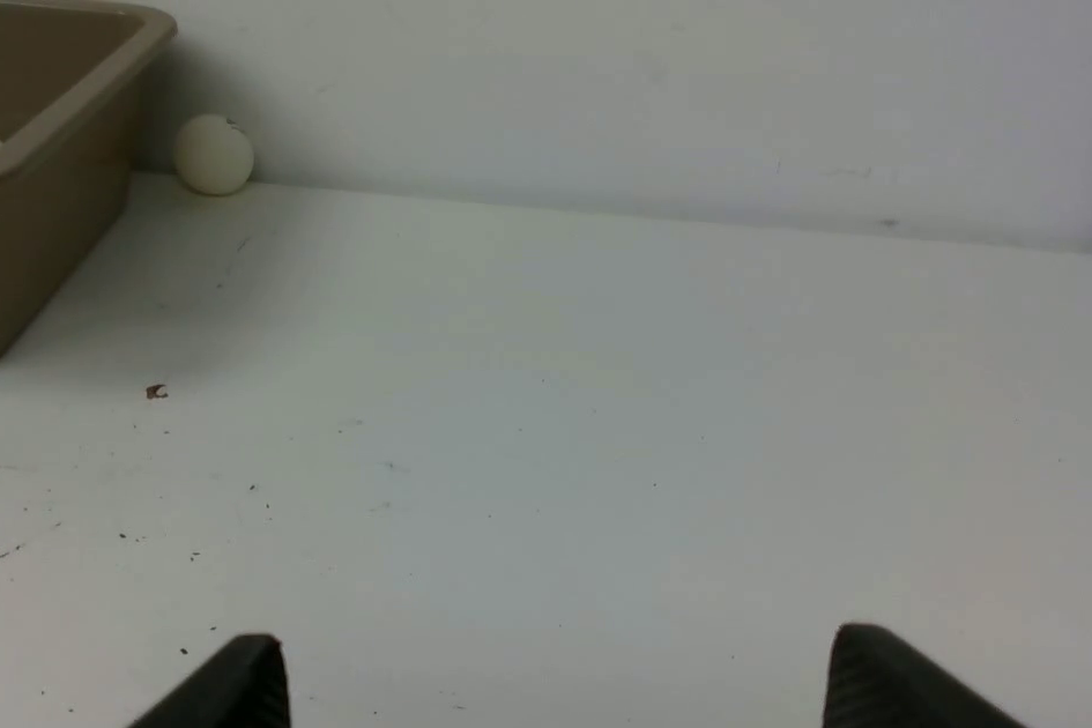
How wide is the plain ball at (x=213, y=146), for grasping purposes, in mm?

It measures about 41 mm.

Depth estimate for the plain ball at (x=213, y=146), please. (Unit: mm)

Its depth is about 545 mm.

